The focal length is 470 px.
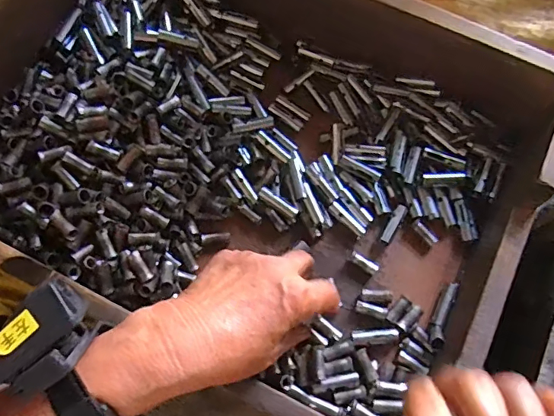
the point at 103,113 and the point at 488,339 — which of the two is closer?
the point at 488,339

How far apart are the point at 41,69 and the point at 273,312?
0.999 ft

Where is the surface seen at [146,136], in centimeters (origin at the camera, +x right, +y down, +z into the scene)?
(-11.1, -6.1, 40.2)

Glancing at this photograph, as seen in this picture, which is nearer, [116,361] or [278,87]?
[116,361]

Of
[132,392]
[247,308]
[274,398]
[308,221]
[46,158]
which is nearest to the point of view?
[132,392]

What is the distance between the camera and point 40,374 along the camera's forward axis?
0.794 ft

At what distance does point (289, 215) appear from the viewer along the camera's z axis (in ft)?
1.31

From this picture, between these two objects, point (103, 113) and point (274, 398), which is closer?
point (274, 398)

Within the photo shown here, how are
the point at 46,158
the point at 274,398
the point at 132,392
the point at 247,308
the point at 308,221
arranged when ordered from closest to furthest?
the point at 132,392, the point at 247,308, the point at 274,398, the point at 46,158, the point at 308,221

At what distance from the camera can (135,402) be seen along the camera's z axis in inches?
10.15

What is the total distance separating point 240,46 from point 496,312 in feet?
1.05

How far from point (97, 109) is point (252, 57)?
0.520ft

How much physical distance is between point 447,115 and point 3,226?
1.269ft

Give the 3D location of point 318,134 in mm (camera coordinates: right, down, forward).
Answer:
(38, -68, 438)

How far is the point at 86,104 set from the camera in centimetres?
38.3

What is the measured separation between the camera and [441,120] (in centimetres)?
43.2

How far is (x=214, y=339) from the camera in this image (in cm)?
27.2

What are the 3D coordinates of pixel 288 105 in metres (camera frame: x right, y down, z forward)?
(0.010, -0.096, 0.443)

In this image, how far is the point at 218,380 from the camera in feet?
0.91

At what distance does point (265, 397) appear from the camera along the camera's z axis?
0.32 meters

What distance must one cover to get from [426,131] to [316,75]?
115mm

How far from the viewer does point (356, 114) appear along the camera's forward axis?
44.2 centimetres

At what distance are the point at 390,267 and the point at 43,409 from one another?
276 millimetres
